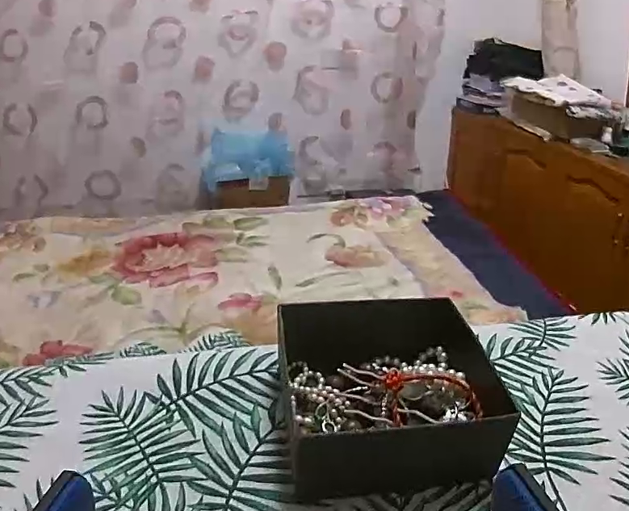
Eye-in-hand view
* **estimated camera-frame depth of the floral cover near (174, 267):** 1.15 meters
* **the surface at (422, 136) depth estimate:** 2.33 meters
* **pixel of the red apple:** Not visible
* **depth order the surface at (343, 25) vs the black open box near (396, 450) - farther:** The surface at (343, 25)
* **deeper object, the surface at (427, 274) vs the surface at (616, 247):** The surface at (616, 247)
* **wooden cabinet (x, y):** (618, 235)
